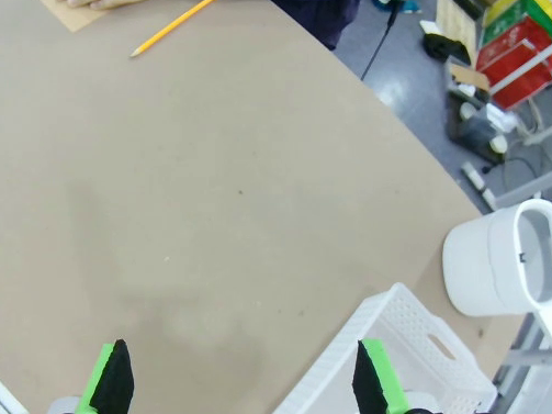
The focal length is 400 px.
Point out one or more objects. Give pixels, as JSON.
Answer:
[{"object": "white basket", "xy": [382, 306]}]

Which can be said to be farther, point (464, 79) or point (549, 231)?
point (464, 79)

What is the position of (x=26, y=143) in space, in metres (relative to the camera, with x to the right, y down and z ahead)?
(-0.283, -0.078, 0.393)

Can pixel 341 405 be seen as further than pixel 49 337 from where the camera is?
Yes

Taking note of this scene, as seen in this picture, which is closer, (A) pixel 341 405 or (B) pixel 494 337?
(A) pixel 341 405

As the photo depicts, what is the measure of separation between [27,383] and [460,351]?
0.476 metres

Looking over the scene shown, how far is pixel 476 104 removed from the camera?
172.8cm

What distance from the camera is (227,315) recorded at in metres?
0.411

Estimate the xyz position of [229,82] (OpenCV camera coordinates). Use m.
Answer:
(-0.057, -0.157, 0.488)

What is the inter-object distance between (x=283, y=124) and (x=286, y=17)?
7.37 inches

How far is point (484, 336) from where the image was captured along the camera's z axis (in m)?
0.503

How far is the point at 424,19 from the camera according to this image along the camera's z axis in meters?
1.931

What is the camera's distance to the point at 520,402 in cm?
140.6

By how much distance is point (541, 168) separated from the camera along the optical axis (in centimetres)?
189.1

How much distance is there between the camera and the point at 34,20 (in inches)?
17.08

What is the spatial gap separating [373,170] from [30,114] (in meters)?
0.436

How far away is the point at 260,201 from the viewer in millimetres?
457

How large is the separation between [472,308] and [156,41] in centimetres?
53.6
